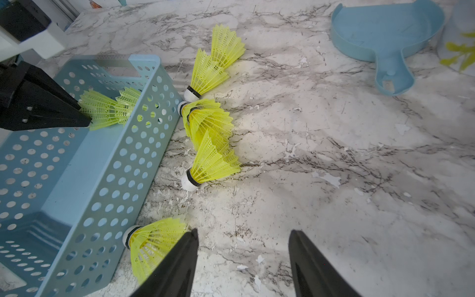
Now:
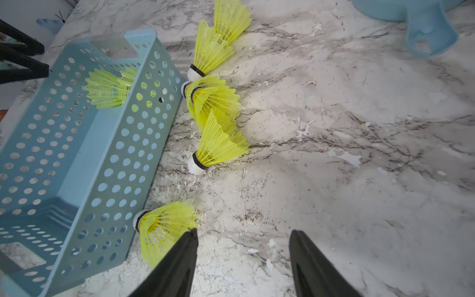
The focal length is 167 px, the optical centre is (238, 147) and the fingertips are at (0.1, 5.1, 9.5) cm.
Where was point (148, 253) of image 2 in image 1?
[137, 270]
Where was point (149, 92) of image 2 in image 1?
[150, 113]
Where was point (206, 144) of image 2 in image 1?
[200, 163]
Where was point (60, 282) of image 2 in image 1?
out of view
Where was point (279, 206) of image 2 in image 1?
[268, 223]
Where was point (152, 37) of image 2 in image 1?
[156, 62]
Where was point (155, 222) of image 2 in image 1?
[146, 238]
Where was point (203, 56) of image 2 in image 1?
[200, 79]
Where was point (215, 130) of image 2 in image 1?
[210, 150]
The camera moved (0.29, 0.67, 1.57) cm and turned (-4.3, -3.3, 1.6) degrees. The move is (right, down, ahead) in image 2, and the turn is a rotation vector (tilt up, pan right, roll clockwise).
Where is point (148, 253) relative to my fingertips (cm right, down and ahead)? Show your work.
Match in image 1: (137, 270)
Lens distortion: small
Corrected for the turn = (137, 270) rotated by (4.3, 3.3, -1.6) degrees = (157, 251)
Disparity in x = 157 - 148 = 9 px, too small to triangulate
Depth by eye: about 18.1 cm
Right of the camera: about -9.8 cm
Down from the camera: about 10.8 cm
Offset = (right, down, depth) - fingertips = (-9.8, 10.8, 18.1) - (0.1, 5.1, 9.5) = (-9.9, 5.7, 8.6) cm
If I closed now, would that point be between the fingertips? no
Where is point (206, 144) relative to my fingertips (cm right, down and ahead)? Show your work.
Match in image 1: (200, 163)
Lens distortion: small
Corrected for the turn = (200, 163) rotated by (4.3, 3.3, -1.6) degrees = (210, 151)
Disparity in y = 151 - 144 = 7 px, too small to triangulate
Depth by eye: about 19.3 cm
Right of the camera = (x - centre x) * depth / focal length = (206 - 238) * 19.3 / 167 = -3.7 cm
Down from the camera = (y - centre y) * depth / focal length = (144 - 147) * 19.3 / 167 = -0.3 cm
Offset = (right, down, depth) - fingertips = (-3.7, -0.3, 19.3) - (0.1, 5.1, 9.5) = (-3.8, -5.4, 9.8) cm
If I closed now, would that point be between the fingertips? no
